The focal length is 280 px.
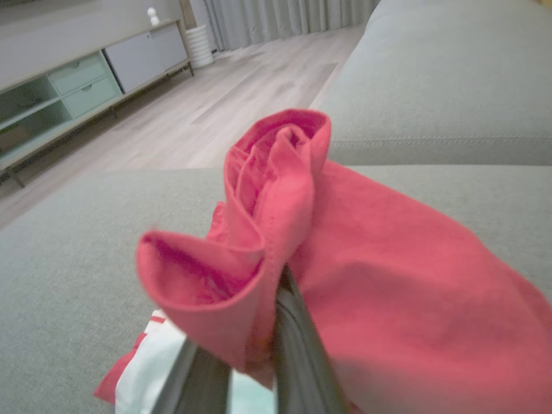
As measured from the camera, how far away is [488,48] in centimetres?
58.6

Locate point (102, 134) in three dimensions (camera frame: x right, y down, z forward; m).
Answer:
(-1.285, -0.542, 2.020)

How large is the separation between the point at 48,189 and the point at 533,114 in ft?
6.322

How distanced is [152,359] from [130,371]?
0.016 meters

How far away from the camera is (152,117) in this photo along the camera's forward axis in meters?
2.097

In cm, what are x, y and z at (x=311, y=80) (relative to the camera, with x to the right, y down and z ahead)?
(22.5, -81.8, 192.9)

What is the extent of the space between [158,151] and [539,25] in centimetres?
151.2

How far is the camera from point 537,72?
47.4cm

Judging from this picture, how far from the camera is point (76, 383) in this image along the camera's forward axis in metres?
0.178

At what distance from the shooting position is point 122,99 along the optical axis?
212.8 centimetres

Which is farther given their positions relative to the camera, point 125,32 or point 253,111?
point 125,32

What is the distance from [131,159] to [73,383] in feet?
5.087

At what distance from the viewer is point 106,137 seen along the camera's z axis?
1950mm

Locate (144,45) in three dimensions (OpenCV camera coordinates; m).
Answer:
(-1.069, -1.310, 2.284)

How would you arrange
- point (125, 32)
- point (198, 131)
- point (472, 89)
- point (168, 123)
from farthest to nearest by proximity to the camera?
point (125, 32), point (168, 123), point (198, 131), point (472, 89)

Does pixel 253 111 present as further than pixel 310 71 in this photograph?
No

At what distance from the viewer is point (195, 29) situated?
293.7cm

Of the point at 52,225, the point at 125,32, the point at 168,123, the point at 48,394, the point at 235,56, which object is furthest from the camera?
the point at 235,56

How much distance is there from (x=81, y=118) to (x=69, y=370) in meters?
2.140

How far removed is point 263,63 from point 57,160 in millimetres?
1890

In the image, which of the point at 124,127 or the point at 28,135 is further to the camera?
the point at 124,127

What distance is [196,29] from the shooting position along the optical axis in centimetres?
294.3

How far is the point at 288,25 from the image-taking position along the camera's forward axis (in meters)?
3.382
